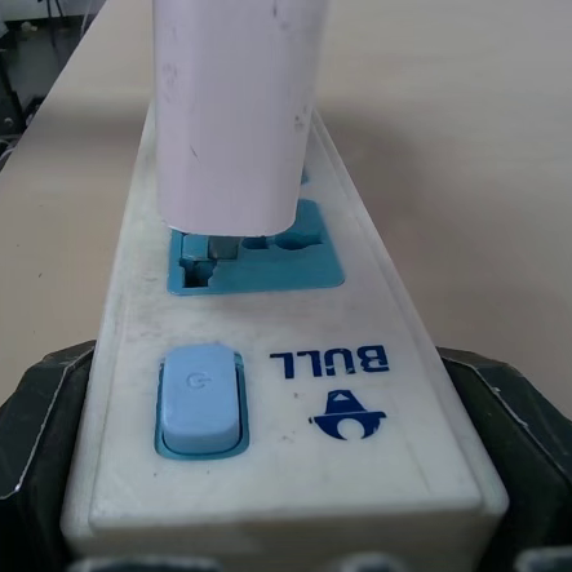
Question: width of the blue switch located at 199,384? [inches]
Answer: 0.4 inches

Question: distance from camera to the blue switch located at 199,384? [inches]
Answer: 2.8 inches

